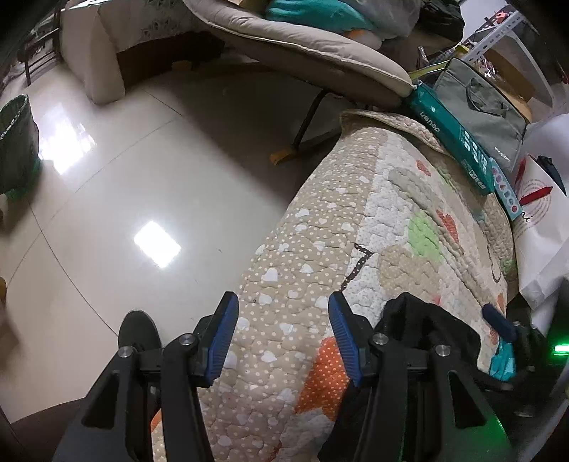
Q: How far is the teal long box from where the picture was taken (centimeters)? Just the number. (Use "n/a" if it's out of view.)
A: 35.4
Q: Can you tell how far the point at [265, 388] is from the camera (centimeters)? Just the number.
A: 15.0
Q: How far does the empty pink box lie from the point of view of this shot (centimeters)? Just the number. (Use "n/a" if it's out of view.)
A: n/a
